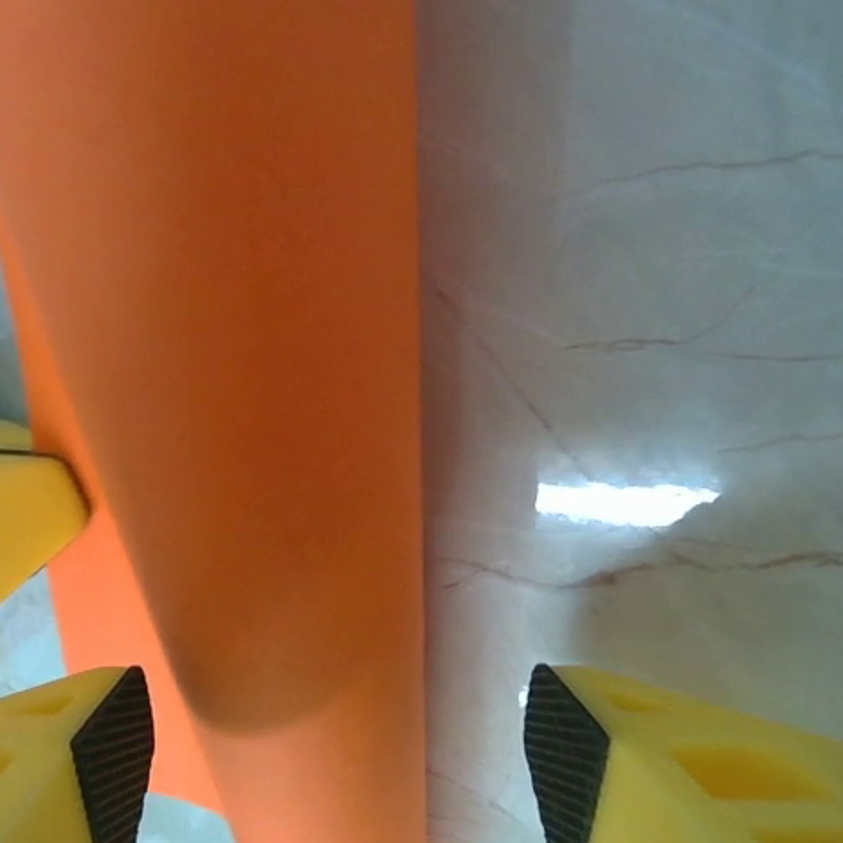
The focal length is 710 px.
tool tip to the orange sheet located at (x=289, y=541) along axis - 1.5 cm
